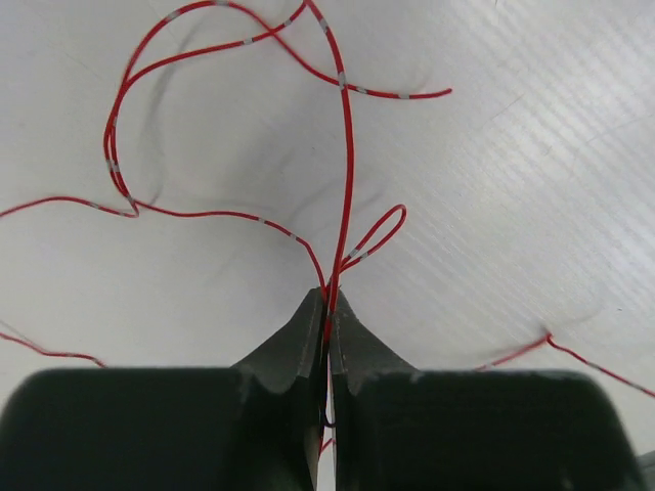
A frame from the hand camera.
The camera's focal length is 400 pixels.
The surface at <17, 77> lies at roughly 141 millimetres from the camera.
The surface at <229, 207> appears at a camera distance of 153 millimetres.
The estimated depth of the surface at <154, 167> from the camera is 150 millimetres.
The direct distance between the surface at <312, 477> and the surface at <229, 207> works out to 105 millimetres.
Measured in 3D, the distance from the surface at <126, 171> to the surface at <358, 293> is 102 millimetres.
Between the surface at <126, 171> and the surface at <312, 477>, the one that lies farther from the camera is the surface at <126, 171>.
